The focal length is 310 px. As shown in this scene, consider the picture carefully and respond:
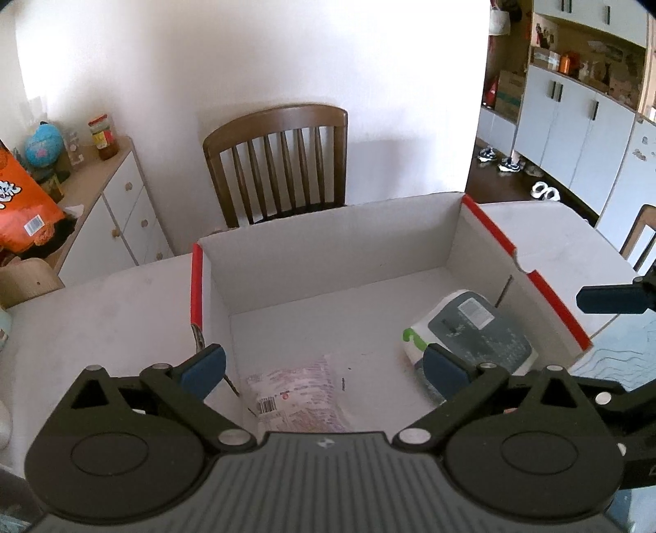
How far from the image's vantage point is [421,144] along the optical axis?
3.509 feet

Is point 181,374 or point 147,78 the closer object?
point 181,374

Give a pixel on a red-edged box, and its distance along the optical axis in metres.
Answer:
(410,254), 0.338 metres

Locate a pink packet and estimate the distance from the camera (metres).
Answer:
(304, 394), 0.221 metres

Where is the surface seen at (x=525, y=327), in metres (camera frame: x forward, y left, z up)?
(0.235, -0.184, -0.049)

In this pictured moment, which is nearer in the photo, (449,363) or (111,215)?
(449,363)

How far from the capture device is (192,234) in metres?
1.073

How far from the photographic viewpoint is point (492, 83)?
2.072 meters

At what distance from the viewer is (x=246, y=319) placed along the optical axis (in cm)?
32.5

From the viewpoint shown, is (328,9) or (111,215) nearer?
(111,215)

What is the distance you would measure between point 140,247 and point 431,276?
0.778 m

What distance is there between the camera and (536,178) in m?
2.050

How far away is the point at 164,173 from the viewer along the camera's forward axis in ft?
2.896

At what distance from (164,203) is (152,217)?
7.7cm

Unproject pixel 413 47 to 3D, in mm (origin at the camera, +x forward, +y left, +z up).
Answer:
(787, -295, 753)

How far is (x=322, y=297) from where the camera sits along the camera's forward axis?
342 mm

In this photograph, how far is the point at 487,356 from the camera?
8.97 inches

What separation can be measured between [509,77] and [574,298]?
2504mm

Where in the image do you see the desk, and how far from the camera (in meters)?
(103, 312), 0.337 meters

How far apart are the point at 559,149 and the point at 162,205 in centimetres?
247.3
